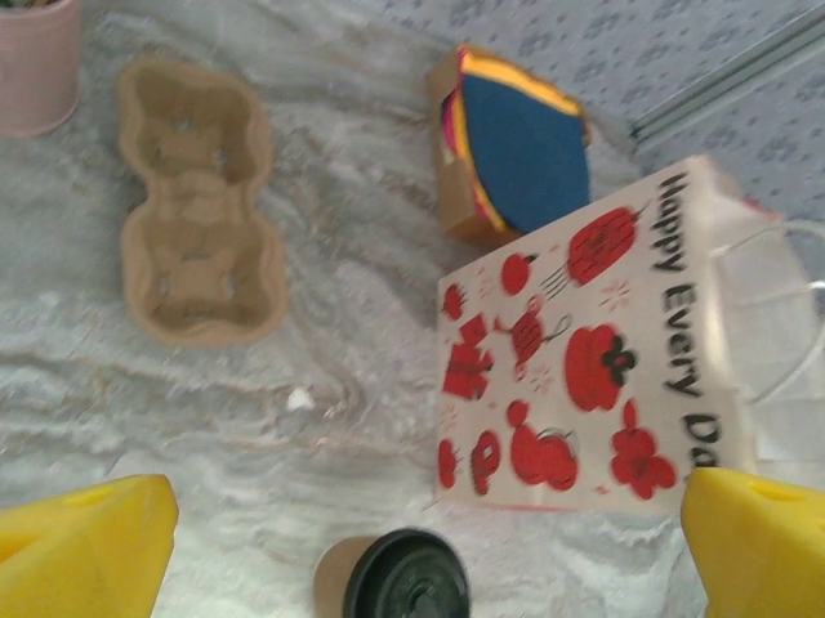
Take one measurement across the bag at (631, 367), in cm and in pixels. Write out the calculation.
True span ≈ 20.1 cm
Edge pixels: (631, 186), (631, 511)
Apparent span = 511 - 186 = 325 px
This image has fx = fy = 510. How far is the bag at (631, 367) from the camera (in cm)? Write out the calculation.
Distance from the camera = focal length * true span / apparent span = 510 * 20.1 / 325 = 31.5 cm
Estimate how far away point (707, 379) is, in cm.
25.6
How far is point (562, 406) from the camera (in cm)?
33.6
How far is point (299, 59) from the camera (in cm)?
48.4
